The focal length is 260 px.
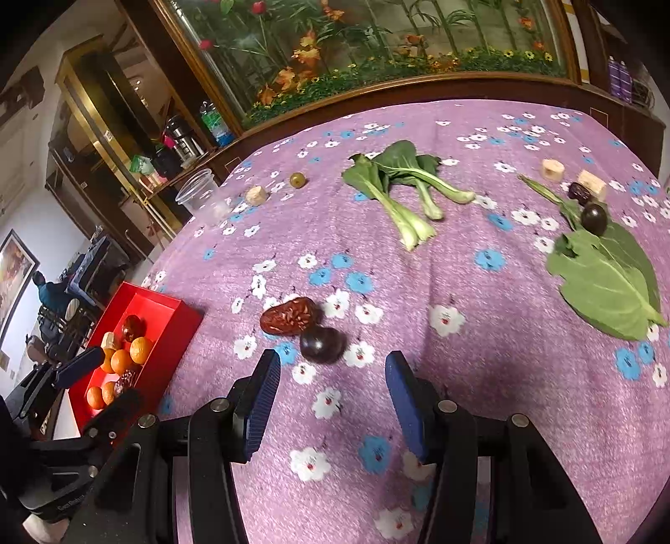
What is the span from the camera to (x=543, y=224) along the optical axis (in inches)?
6.27

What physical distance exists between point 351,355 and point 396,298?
1.92 inches

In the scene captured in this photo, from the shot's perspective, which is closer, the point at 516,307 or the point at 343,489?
the point at 343,489

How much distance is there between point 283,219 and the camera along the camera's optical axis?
1.016 ft

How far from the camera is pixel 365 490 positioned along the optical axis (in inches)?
4.17

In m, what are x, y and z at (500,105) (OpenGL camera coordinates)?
(0.325, 0.351, -0.316)

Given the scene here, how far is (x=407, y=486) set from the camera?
0.327 ft

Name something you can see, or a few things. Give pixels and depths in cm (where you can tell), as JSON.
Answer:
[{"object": "dark date", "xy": [580, 193]}, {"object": "green fruit", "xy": [297, 180], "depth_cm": 34.3}, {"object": "dark plum", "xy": [323, 344], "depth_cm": 15.6}, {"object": "red date", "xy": [289, 316], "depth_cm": 17.4}, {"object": "big leaf", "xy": [607, 285]}, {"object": "clear cup", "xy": [201, 197]}]

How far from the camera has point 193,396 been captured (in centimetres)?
19.1

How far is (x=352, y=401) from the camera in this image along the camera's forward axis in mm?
144

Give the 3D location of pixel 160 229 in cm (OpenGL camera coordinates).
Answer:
(-150.4, 51.8, -186.5)

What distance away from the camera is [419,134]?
0.34m

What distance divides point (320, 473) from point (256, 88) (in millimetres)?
1548

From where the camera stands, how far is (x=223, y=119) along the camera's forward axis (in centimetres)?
113.0

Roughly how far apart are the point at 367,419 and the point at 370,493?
4.5 cm

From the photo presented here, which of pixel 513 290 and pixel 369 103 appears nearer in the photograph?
pixel 513 290

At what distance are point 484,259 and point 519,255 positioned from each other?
0.03 metres

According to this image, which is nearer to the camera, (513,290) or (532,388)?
(532,388)
